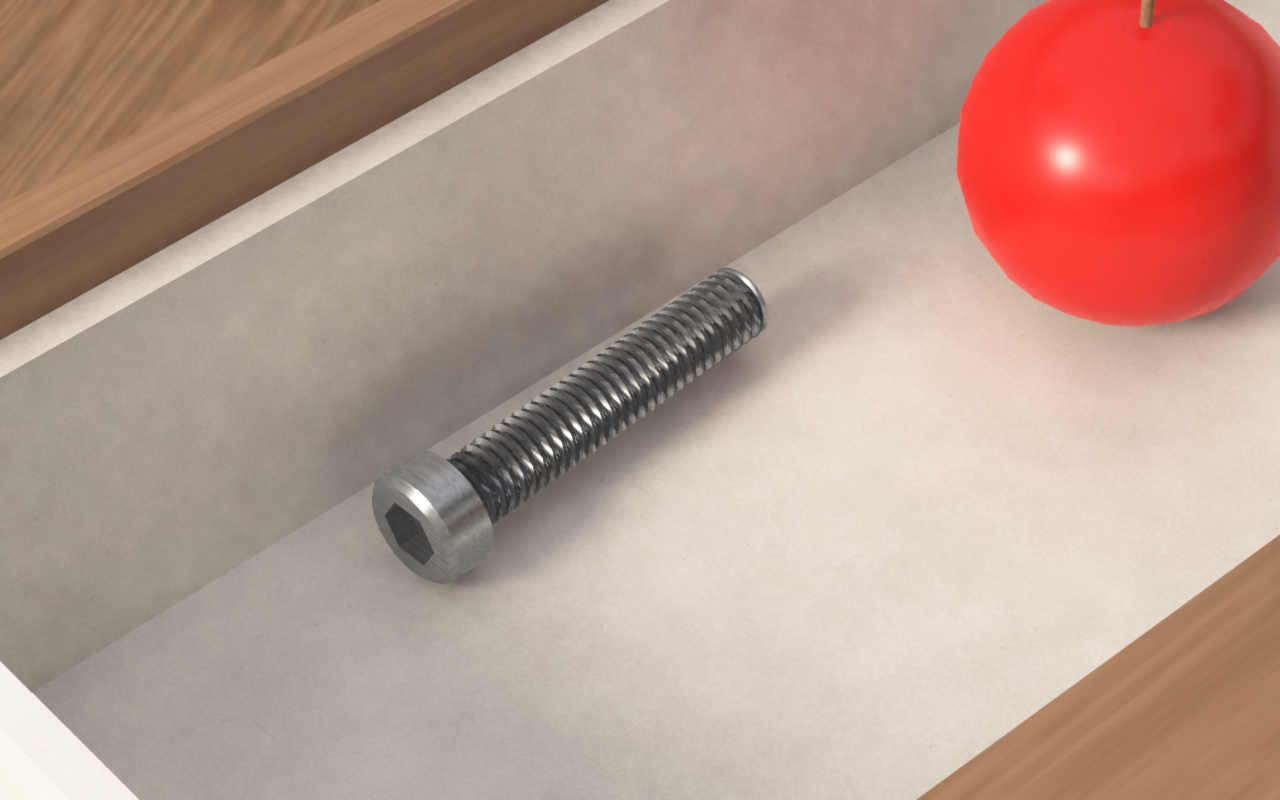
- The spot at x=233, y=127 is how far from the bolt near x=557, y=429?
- 9.6 centimetres.
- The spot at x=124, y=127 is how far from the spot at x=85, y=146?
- 3.7 centimetres.
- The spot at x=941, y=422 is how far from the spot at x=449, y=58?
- 12.9 centimetres.
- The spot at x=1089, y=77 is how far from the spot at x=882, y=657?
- 12.2 centimetres.
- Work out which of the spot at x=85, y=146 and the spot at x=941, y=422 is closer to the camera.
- The spot at x=941, y=422.
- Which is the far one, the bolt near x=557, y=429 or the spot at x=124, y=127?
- The spot at x=124, y=127.
